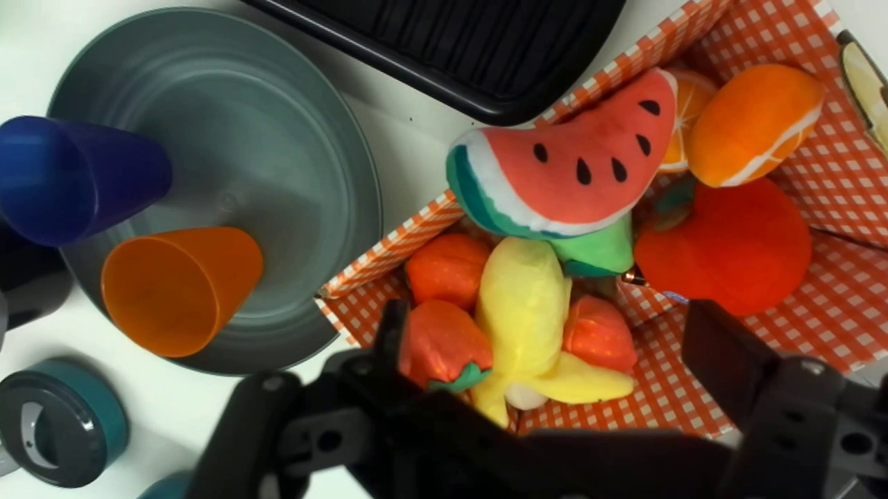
- greater camera distance (the red fruit, the watermelon): The red fruit.
- shallower of the orange and the banana: The orange.
- straight-line distance the watermelon at (x=575, y=148) to the orange at (x=755, y=124): 8cm.
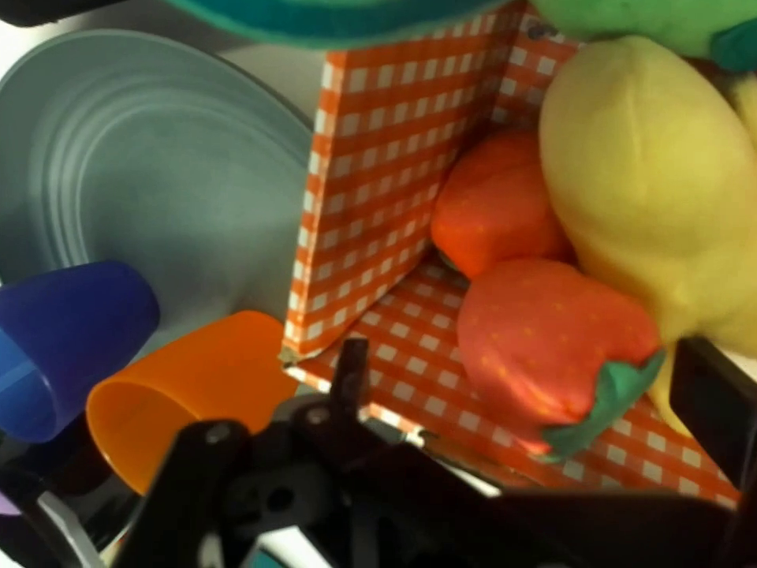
- greater camera distance (the yellow plush fruit at (x=657, y=173), the orange-red fruit at (x=495, y=205)): The orange-red fruit.
- straight-line distance the yellow plush fruit at (x=657, y=173) to the strawberry at (x=550, y=347): 5cm.
